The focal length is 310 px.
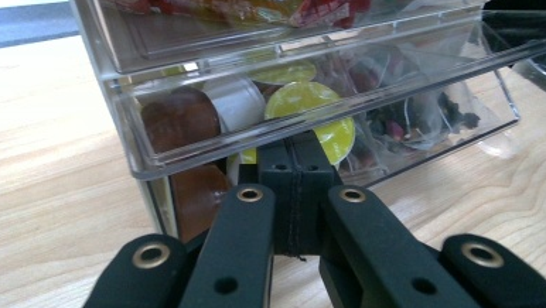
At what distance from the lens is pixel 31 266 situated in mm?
195

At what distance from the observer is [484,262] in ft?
0.193

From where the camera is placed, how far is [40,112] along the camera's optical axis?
10.74 inches

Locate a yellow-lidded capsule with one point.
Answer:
(313, 106)

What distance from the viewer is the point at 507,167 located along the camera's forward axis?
1.007ft

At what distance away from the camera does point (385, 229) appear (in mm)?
65

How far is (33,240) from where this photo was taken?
20.4cm

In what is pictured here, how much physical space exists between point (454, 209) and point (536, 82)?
0.891 ft

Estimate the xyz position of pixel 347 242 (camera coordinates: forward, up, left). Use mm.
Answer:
(66, -19, -16)

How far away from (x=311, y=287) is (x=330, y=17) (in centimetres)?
17.2

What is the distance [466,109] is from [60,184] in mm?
323

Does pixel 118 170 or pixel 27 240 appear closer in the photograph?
pixel 27 240

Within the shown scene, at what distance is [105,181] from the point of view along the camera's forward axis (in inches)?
9.41

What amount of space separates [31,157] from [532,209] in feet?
1.419

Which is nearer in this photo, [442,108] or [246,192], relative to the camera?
[246,192]

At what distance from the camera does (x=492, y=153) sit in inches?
12.43

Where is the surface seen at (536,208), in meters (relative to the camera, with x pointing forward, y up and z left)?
(0.280, -0.049, -0.235)

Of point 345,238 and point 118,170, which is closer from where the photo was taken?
point 345,238
